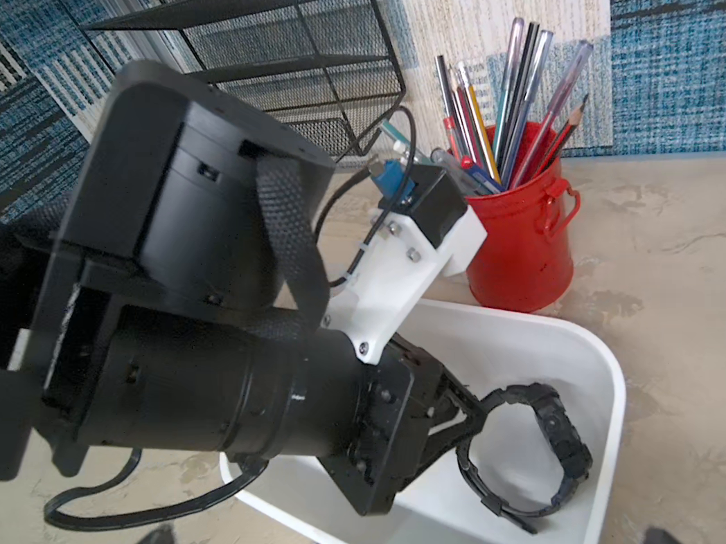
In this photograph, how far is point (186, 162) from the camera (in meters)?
0.148

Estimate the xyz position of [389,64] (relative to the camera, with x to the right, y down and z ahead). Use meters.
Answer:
(0.036, -0.235, 0.583)

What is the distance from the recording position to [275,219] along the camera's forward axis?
0.150 m

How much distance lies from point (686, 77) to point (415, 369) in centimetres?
42.7

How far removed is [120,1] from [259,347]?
2.357 ft

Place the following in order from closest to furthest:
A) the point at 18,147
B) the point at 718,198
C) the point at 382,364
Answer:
the point at 382,364
the point at 718,198
the point at 18,147

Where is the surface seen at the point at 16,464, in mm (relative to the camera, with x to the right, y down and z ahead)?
(-102, 54, 147)

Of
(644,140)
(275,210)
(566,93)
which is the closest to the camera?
(275,210)

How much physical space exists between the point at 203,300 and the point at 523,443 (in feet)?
0.795

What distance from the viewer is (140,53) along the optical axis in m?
0.772

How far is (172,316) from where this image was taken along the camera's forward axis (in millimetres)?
167

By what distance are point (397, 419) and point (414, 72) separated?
18.92 inches

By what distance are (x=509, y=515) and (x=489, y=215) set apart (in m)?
0.187

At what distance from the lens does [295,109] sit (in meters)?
0.709

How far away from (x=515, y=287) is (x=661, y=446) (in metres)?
0.151

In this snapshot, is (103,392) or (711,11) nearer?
(103,392)

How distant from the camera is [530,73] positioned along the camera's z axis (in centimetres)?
34.9

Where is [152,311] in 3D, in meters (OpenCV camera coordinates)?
(-0.069, 0.013, 0.162)

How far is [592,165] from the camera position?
1.602 ft

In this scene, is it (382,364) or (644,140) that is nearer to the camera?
(382,364)

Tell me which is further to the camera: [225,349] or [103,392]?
[225,349]

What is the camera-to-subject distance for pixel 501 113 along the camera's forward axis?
0.369 m

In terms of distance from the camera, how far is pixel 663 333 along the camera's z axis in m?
0.323
